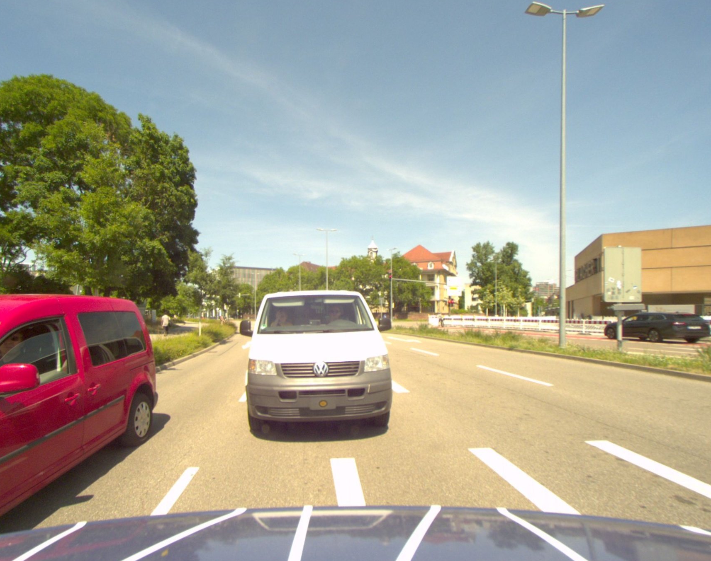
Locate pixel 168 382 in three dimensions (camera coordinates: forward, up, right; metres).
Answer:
(9.13, -2.66, -4.95)

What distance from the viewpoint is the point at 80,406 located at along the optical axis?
3009mm

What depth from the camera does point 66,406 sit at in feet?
9.38

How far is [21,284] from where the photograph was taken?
29.6m

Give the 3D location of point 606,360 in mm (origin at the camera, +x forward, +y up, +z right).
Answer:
(11526, -2339, 6938)

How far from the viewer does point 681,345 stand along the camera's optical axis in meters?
19.0

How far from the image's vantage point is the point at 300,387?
430cm

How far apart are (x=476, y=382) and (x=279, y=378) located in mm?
6277

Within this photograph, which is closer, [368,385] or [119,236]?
[368,385]

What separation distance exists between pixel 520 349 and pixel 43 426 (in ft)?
48.4

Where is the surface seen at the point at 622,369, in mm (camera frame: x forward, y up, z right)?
(10088, -2258, 6467)

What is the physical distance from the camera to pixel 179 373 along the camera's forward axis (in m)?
10.5

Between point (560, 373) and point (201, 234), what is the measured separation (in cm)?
2889

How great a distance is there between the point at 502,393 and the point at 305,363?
4.96 metres

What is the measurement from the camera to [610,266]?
12100 mm

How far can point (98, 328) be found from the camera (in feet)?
12.1

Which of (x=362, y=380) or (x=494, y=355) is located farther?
(x=494, y=355)

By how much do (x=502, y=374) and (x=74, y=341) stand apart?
9586mm

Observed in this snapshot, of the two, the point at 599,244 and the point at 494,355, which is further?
the point at 599,244

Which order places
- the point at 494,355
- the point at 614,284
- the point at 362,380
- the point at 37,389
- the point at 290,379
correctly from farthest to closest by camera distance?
the point at 494,355 > the point at 614,284 > the point at 362,380 > the point at 290,379 > the point at 37,389

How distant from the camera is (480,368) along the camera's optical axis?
11098 mm

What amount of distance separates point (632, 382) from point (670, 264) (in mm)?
27927

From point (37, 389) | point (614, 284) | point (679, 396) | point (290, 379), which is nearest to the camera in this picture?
point (37, 389)
